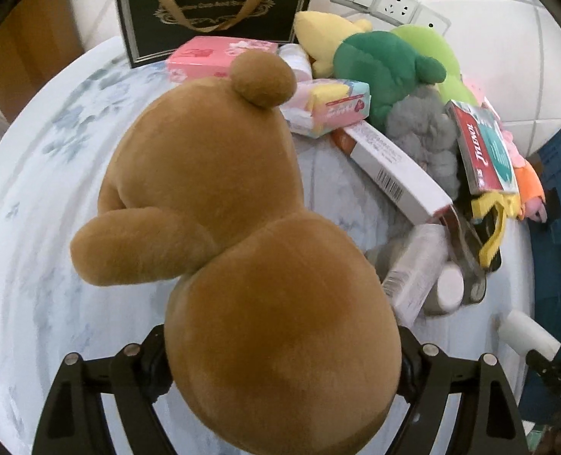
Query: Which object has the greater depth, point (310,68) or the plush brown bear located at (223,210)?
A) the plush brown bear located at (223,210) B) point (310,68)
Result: B)
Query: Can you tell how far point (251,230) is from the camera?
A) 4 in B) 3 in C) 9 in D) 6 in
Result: B)
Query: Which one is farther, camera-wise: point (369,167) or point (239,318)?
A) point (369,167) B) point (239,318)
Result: A)
